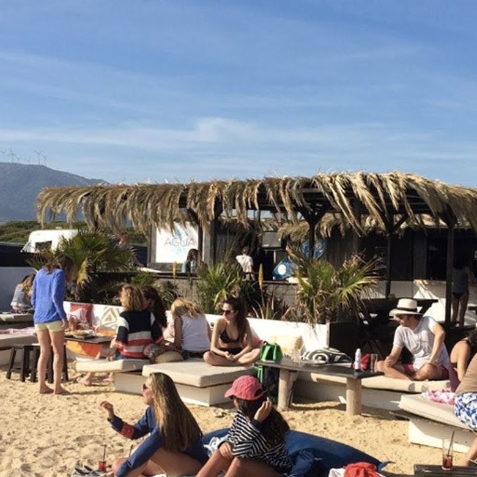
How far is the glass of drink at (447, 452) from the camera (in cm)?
443.0
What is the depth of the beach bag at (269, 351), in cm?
789.1
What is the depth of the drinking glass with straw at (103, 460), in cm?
557.8
